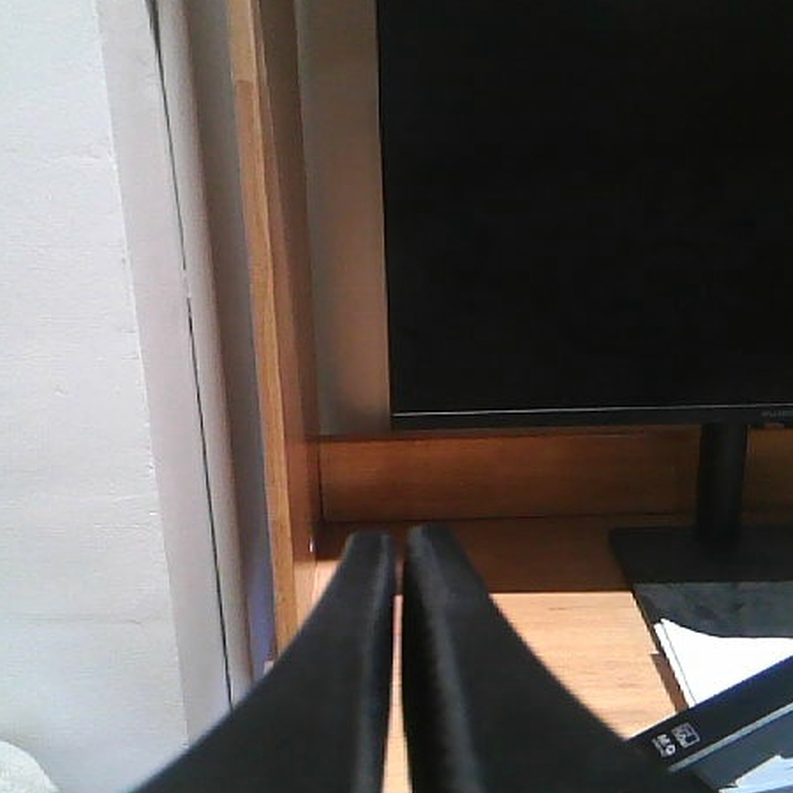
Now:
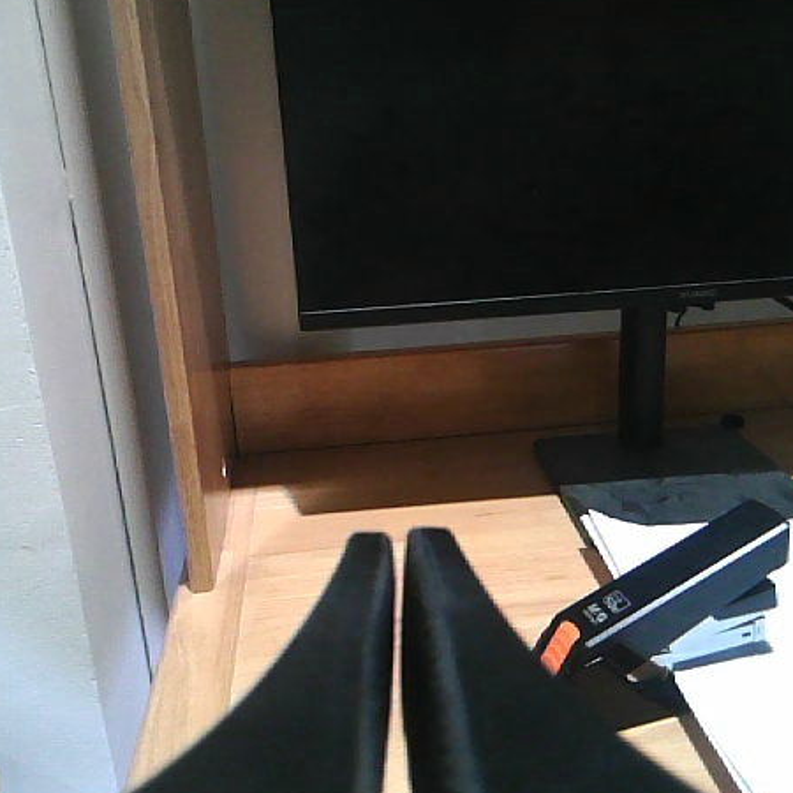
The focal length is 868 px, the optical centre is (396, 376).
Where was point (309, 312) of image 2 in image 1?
[401, 414]
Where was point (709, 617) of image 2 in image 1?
[776, 756]
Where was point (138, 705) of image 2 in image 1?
hidden
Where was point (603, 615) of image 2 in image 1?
[672, 748]
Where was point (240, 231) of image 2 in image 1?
[336, 313]
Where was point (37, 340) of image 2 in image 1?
[156, 438]
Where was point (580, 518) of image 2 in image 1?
[653, 626]
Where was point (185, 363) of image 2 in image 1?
[286, 463]
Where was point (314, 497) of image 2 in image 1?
hidden
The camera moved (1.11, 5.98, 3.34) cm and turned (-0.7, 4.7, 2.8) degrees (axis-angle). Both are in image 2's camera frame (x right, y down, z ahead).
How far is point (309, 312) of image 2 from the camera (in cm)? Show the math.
In image 1: (401, 414)
Lens distortion: small
Corrected for the turn = (401, 414) rotated by (0.7, -4.7, -2.8) degrees = (331, 405)
Disparity in y = 405 - 312 = 93 px
Pixels from centre = 405 - 376 = 29 px
Depth = (focal length × move down - pixels from centre × move ahead) / disparity = (868 × 5.98 - 29 × 3.34) / 93 = (5190.64 - 96.86) / 93 = 5093.78 / 93 = 54.8 cm
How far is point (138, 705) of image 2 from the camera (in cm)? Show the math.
In image 1: hidden, so can't triangulate
Depth ≈ 62.9 cm
